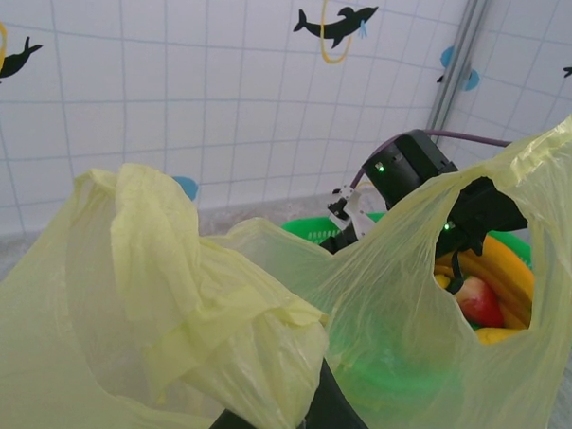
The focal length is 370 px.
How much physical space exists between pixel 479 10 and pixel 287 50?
45.6 cm

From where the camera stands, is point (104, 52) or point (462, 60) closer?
point (104, 52)

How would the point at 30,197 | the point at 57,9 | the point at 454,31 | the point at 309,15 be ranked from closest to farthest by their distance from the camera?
the point at 57,9
the point at 30,197
the point at 309,15
the point at 454,31

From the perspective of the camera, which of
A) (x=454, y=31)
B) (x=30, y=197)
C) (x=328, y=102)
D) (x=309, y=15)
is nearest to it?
(x=30, y=197)

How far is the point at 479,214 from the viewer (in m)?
0.313

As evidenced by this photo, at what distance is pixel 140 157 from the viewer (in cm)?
60.6

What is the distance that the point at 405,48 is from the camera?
2.530 feet

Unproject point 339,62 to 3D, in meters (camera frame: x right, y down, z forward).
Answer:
(0.102, -0.291, 0.708)

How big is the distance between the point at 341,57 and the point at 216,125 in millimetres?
275

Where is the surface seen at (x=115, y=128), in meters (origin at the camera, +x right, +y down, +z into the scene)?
(-0.263, -0.132, 0.564)

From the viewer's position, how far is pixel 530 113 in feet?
2.436

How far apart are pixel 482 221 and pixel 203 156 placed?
1.579ft

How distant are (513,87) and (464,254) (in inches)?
17.70

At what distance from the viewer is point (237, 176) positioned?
28.31 inches

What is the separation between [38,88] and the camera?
19.32 inches

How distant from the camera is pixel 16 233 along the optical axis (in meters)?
0.556

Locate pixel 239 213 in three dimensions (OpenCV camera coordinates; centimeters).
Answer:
(-8.8, -0.2, 69.7)

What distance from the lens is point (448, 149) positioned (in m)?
0.911

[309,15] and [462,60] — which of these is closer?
[309,15]

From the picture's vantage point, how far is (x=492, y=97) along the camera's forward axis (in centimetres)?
80.1

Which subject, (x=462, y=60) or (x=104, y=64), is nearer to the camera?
(x=104, y=64)

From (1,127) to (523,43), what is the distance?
0.921m

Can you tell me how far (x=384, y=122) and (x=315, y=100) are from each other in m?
0.205
